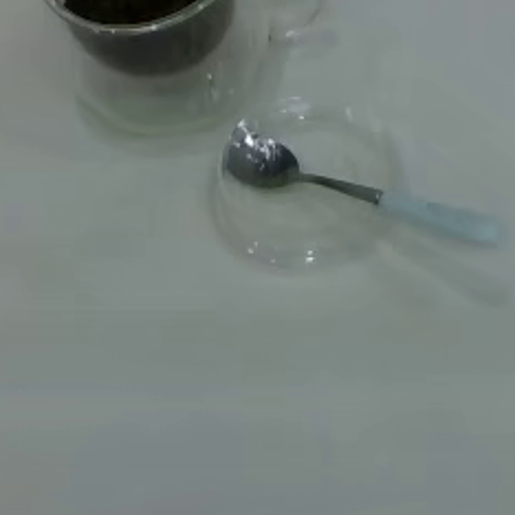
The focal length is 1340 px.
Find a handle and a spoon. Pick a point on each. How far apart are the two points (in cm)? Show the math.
Handle: pixel (454, 221), depth ≈ 56.2 cm
Spoon: pixel (265, 163), depth ≈ 59.0 cm
Difference in the image plane ≈ 8.4 cm
Depth difference = 59.0 − 56.2 = 2.8 cm
Distance = √(difference in the image plane² + depth difference²) = √(8.4² + 2.8²) = 8.9 cm
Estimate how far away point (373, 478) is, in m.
0.509
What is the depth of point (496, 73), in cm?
60.5
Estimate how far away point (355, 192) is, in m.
0.579
